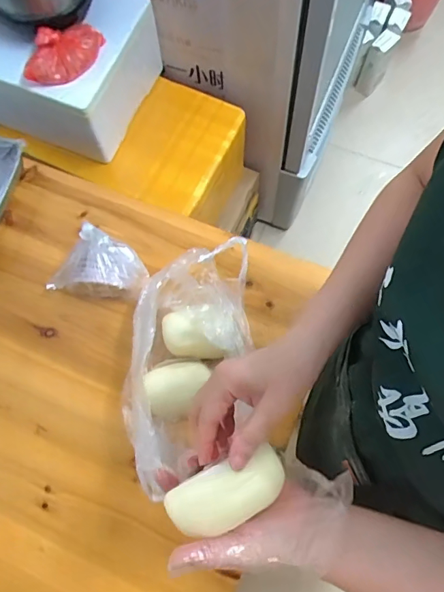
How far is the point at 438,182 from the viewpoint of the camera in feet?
0.976

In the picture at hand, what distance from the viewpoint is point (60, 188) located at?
0.709 metres

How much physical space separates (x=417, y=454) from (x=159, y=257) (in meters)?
0.458

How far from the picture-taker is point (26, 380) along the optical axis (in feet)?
2.021

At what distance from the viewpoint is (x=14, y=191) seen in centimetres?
69.5

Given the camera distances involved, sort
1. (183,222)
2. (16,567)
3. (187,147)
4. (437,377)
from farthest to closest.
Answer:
(187,147), (183,222), (16,567), (437,377)

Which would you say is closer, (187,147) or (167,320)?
(167,320)

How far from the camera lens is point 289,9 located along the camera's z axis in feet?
2.528

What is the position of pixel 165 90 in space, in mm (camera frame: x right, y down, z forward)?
(-119, -432, 921)

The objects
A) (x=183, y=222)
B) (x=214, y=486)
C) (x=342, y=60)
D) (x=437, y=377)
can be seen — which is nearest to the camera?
(x=437, y=377)

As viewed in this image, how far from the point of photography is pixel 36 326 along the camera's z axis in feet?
2.089

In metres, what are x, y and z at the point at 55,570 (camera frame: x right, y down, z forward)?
(-0.205, 0.339, 0.542)

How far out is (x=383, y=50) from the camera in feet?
4.686

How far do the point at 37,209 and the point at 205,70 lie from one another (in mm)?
478

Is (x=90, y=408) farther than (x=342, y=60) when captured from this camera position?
No

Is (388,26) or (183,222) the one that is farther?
(388,26)

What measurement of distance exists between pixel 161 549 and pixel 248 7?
0.807 meters

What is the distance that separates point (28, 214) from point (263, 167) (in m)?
0.764

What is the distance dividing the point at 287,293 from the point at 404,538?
14.52 inches

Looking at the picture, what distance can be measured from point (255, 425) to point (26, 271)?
475 millimetres

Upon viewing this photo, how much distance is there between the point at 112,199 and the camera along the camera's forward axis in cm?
71.3

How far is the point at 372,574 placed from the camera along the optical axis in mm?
336

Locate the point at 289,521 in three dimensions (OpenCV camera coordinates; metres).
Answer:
(0.054, 0.183, 0.356)
